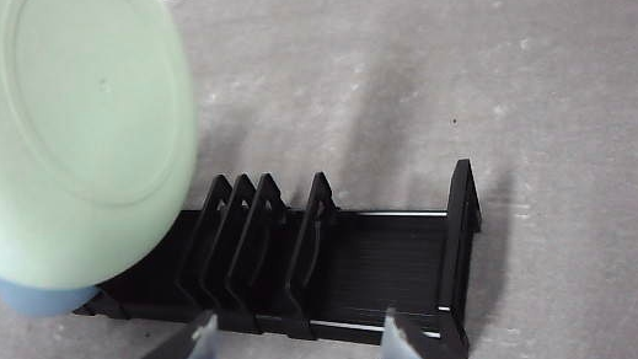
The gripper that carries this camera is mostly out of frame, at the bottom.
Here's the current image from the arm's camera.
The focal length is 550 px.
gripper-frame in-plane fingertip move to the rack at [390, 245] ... Right 2.9 inches, then down 4.5 inches
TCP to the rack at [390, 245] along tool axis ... 12.4 inches
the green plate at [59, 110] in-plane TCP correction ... Left 5.1 inches, then up 0.7 inches
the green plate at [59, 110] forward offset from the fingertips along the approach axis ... 7.6 inches
